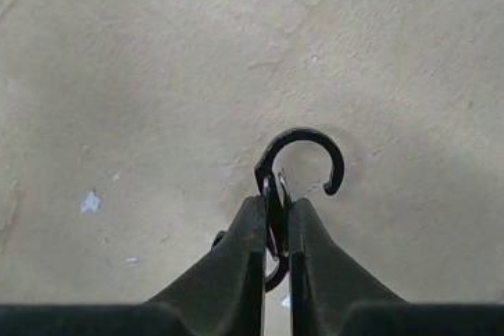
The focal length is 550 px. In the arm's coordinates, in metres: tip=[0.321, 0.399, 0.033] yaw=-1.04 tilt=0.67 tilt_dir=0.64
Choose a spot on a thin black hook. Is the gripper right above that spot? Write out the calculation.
Thin black hook: at (302, 135)
Going straight down, the gripper lands at: (283, 194)
Gap right in the image: about 0.005 m
Gap up in the image: about 0.018 m
Image right, in the arm's axes = (cos(yaw), sin(yaw)) = (cos(-1.04), sin(-1.04)) = (0.506, -0.862)
Image up, in the arm's axes = (-sin(yaw), cos(yaw)) = (0.862, 0.506)
Move = gap right * image right + gap up * image up = 0.005 * (0.506, -0.862) + 0.018 * (0.862, 0.506) = (0.018, 0.005) m
New position = tip + move = (0.321, 0.399) + (0.018, 0.005) = (0.339, 0.404) m
Length of the move = sqrt(0.018^2 + 0.005^2) = 0.019 m
Lined up (within 0.02 m)? 0.019 < 0.02, so yes
